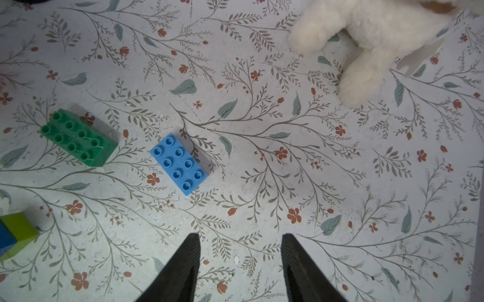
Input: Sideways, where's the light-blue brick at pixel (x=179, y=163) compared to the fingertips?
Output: left: 2.8 inches
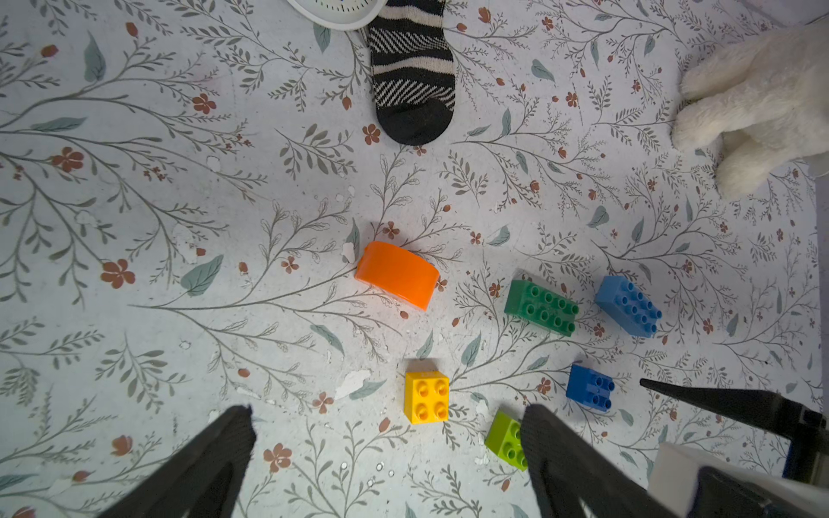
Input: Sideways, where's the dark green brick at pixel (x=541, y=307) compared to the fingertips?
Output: right: 5.3 inches
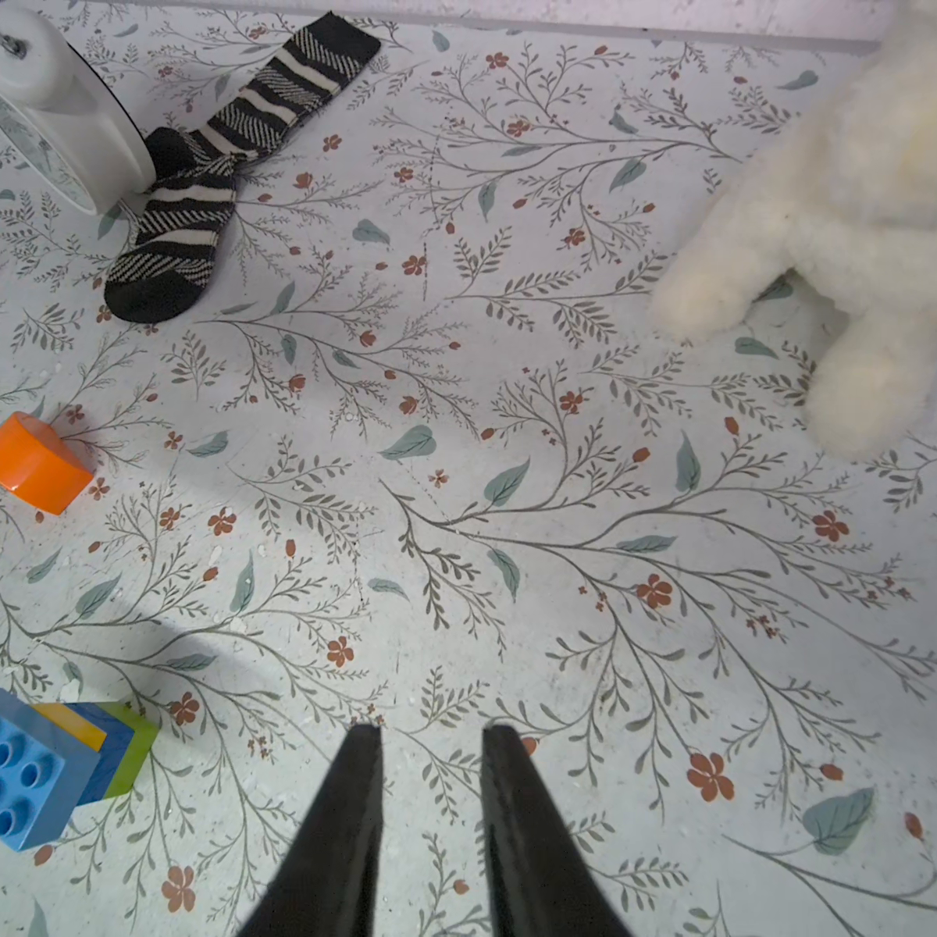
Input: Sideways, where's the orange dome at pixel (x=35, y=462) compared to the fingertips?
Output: left: 9.6 inches
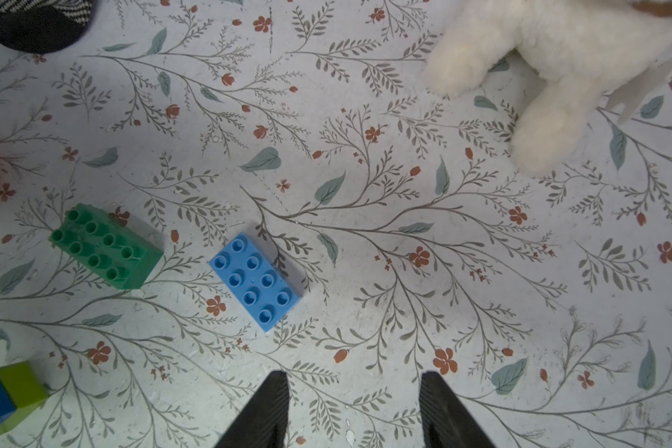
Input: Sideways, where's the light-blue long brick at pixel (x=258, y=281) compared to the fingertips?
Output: left: 2.8 inches
